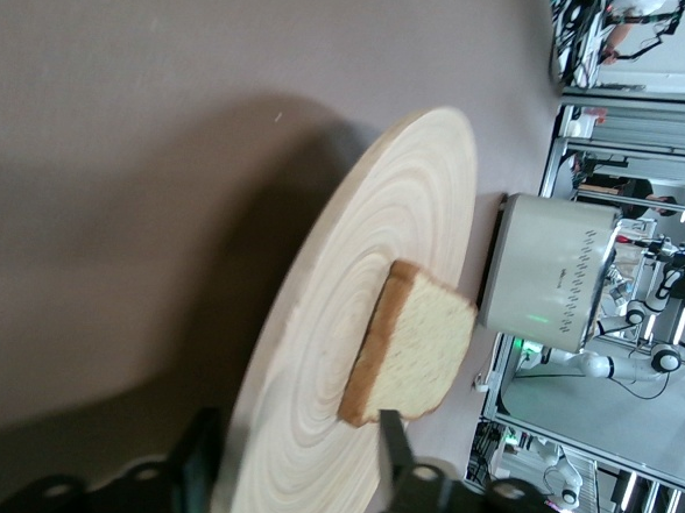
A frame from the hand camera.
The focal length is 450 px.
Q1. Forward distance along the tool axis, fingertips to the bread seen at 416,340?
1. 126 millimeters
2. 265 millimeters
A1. 1. 126 millimeters

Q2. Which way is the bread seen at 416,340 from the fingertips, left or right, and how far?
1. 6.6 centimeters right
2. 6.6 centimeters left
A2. 1. 6.6 centimeters right

